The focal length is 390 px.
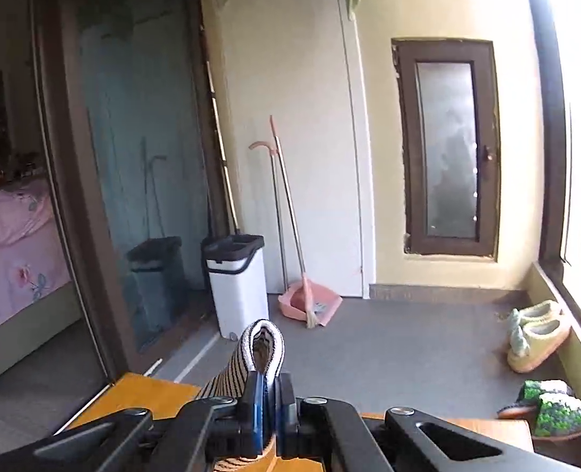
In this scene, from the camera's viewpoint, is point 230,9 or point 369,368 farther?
point 230,9

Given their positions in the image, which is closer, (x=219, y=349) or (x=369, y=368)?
(x=369, y=368)

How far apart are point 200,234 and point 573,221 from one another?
5.542 ft

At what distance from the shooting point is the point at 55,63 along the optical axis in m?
0.94

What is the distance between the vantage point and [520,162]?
1.48 m

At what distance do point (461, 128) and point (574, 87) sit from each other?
0.56 metres

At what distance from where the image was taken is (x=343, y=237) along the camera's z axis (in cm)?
180.2

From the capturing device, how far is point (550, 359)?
1.11 m

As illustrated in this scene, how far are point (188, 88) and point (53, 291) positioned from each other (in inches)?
43.37

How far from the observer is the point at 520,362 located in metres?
1.14

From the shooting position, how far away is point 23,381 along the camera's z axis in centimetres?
125.1

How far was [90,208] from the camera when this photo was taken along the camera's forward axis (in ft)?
3.54

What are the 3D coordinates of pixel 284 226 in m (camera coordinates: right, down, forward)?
(-0.027, -0.042, 1.827)

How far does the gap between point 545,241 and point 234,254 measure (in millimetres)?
1350

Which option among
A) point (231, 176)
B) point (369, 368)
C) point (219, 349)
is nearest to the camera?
point (369, 368)

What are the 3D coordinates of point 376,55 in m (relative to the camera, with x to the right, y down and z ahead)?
(0.373, -0.785, 1.554)

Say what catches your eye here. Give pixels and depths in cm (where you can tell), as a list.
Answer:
- white bin (236, 284): 148.5 cm
- striped garment (260, 348)
- broom (308, 305): 165.2 cm

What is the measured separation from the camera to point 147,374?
1292 mm
